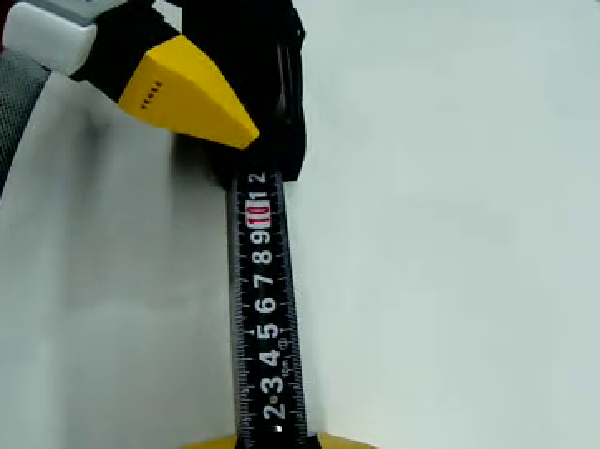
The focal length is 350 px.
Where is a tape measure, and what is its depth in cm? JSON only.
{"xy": [272, 424], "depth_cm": 11.2}
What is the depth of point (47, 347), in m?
0.142
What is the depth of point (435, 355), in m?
0.133
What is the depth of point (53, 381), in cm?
13.6
